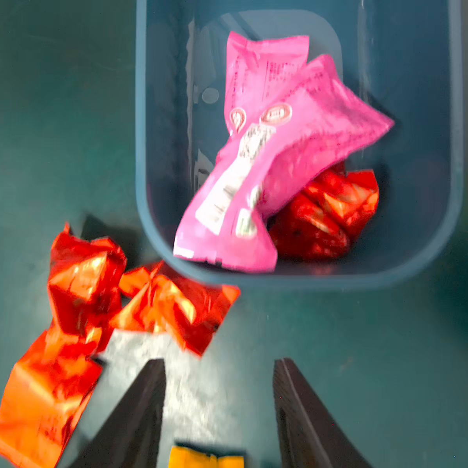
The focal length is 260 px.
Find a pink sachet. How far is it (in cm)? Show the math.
Location: (316, 122)
Opposite edges: (204, 261), (346, 88)
Apparent span = √((346 - 204)² + (261 - 88)²) = 224 px
True span ≈ 11.8 cm
Depth = focal length · true span / apparent span = 260 · 11.8 / 224 = 13.7 cm
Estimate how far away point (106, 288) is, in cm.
18.0
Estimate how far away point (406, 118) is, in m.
0.168
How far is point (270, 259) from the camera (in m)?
0.133
